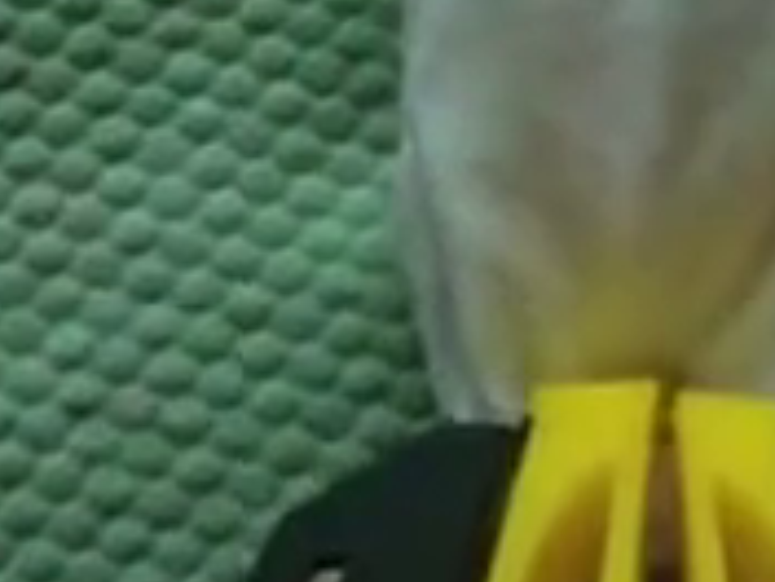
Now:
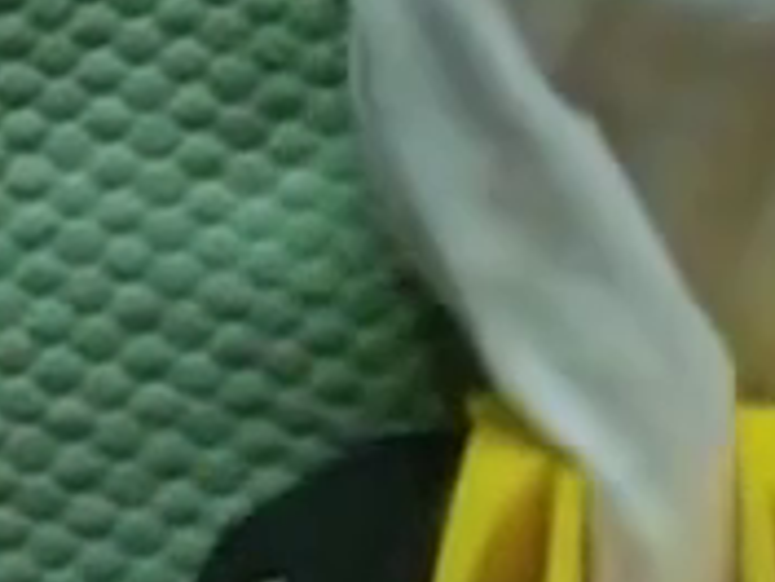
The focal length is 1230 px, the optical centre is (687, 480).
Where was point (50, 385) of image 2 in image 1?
[163, 389]
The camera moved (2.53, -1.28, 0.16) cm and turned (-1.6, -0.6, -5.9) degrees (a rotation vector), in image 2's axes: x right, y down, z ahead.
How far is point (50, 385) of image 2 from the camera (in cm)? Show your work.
Same point in image 1: (163, 389)
Lens distortion: too large to triangulate
Depth by eye ≈ 19.3 cm
